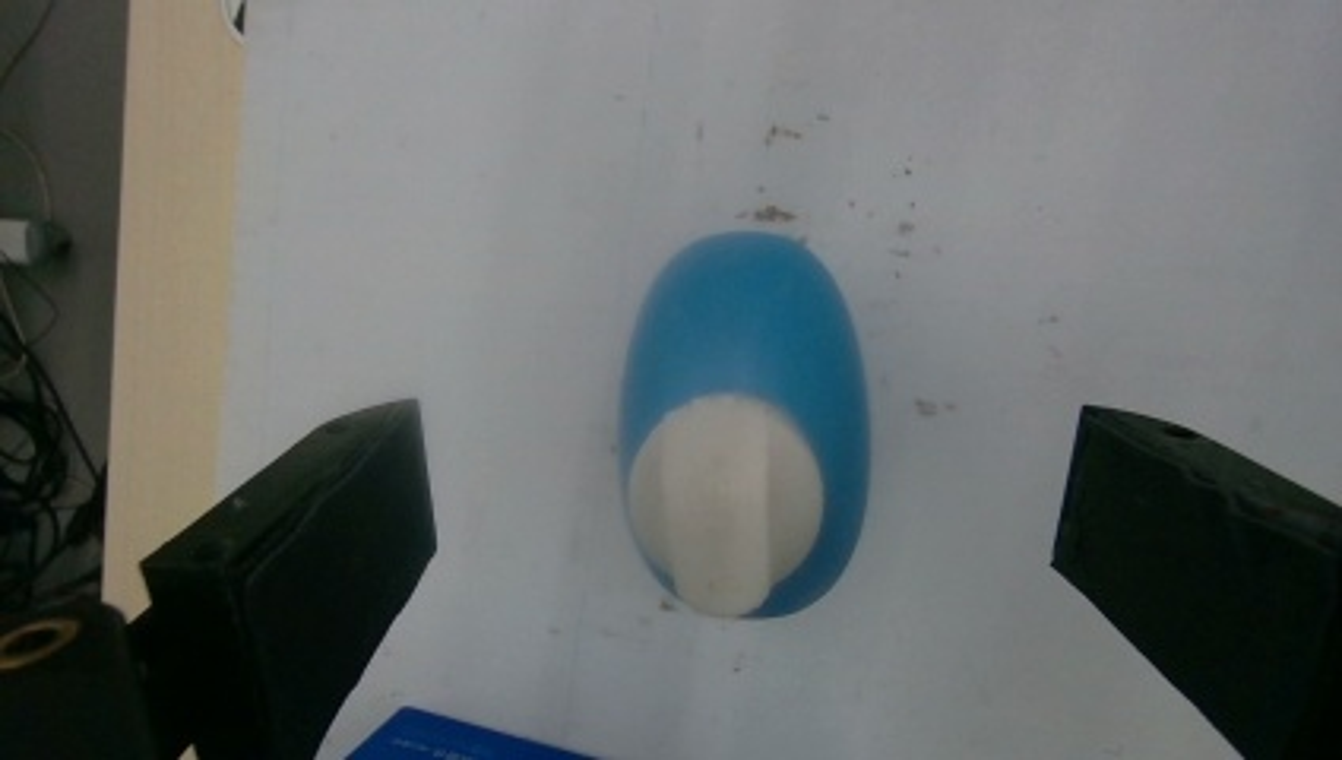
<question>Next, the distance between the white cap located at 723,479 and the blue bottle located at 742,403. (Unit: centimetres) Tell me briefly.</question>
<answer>Somewhere around 1.6 cm.</answer>
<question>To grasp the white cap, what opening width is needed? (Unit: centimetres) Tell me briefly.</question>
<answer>My estimate is 3.2 cm.</answer>
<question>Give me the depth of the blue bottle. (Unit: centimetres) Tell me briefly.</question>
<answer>Estimated at 11.7 cm.</answer>
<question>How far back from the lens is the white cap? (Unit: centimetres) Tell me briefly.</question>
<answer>10.7 cm from the camera.</answer>
